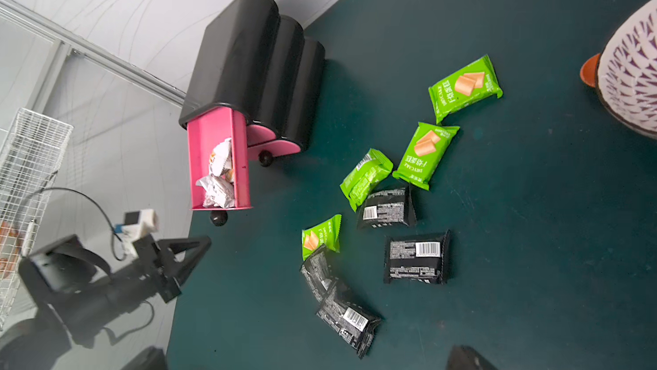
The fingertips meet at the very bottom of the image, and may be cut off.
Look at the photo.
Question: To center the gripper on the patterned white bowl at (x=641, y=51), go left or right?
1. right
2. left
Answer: 1. right

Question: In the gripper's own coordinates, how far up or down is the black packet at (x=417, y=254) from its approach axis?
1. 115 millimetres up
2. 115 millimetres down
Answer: 2. 115 millimetres down

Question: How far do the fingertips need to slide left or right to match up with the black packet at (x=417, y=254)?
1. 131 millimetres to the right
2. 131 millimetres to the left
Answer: 1. 131 millimetres to the right

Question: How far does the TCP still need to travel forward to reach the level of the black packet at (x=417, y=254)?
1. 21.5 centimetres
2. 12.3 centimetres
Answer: 1. 21.5 centimetres

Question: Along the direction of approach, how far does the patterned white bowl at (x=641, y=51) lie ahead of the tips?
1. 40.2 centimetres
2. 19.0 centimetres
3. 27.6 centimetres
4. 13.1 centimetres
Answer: 2. 19.0 centimetres

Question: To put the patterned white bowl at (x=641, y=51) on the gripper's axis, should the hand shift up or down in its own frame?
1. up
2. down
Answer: 1. up

